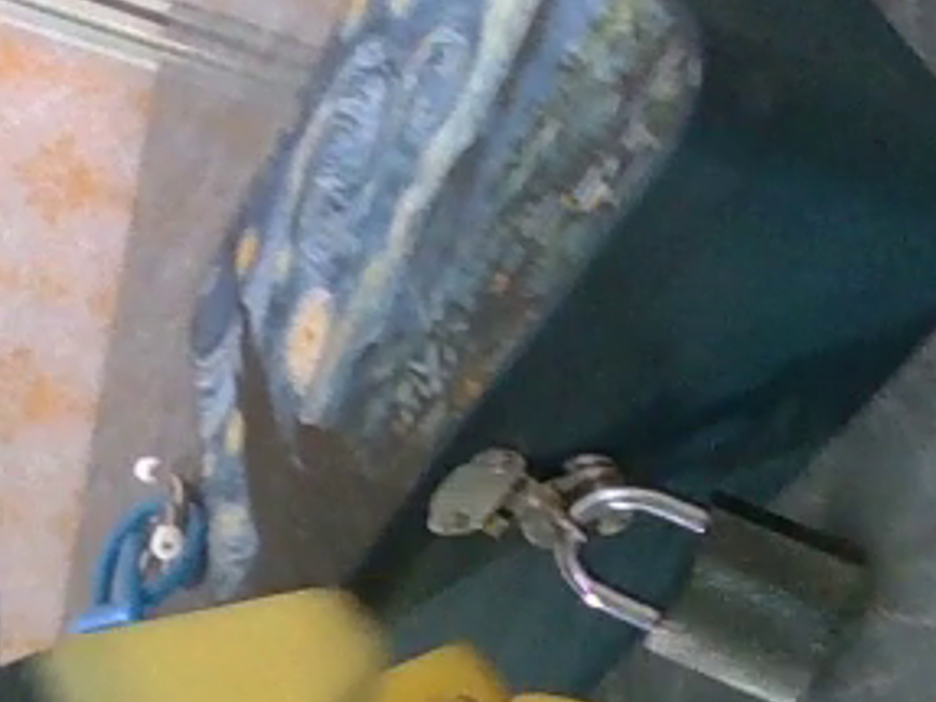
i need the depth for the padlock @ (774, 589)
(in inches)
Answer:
8.6in or so.
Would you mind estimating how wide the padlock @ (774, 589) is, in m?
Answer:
0.031m or so.
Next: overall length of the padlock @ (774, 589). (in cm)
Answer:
Maybe 5.0cm.
